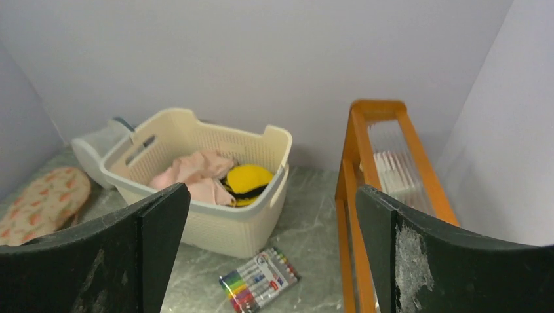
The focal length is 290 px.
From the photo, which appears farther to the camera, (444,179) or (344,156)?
(444,179)

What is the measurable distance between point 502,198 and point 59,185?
0.995 m

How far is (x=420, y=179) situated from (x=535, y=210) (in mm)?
170

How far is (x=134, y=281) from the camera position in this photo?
3.79 inches

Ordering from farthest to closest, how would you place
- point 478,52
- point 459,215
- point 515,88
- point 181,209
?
point 459,215
point 478,52
point 515,88
point 181,209

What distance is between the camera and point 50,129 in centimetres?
93.4

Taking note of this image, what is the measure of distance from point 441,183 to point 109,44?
3.011ft

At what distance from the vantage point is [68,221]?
2.316 ft

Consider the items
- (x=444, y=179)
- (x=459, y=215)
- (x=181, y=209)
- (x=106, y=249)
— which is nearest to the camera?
(x=106, y=249)

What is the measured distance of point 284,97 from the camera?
28.53 inches

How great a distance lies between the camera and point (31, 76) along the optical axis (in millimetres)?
832

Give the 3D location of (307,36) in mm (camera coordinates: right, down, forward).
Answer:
(67, -263, 617)

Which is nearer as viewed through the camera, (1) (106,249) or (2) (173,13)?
(1) (106,249)

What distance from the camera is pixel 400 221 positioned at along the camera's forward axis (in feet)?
0.304

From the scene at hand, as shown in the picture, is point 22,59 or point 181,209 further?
point 22,59

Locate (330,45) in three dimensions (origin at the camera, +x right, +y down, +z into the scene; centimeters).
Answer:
(11.8, -24.4, 62.0)

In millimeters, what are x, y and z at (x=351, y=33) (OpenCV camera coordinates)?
(157, -261, 596)

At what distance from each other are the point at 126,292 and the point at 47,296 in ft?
0.105

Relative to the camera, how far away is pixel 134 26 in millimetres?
676

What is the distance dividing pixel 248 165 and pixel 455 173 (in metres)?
0.492

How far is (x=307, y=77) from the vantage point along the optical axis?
678mm

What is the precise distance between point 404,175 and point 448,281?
20.17 inches

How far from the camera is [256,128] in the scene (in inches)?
31.63
